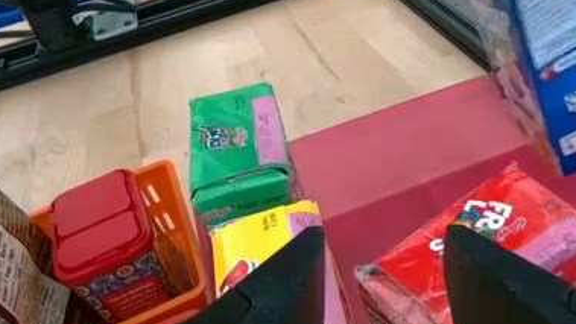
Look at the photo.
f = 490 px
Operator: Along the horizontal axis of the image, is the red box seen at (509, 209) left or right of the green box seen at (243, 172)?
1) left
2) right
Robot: 2
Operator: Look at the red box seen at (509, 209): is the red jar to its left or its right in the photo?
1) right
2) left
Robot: 2
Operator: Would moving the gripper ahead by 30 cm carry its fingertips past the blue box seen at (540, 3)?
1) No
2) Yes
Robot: 2
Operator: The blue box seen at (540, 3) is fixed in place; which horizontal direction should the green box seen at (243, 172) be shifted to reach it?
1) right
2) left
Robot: 1
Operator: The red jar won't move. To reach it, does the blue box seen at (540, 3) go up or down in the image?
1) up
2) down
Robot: 2
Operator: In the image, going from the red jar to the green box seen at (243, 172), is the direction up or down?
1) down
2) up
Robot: 2
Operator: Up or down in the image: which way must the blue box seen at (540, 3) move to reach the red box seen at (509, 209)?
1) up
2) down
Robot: 2
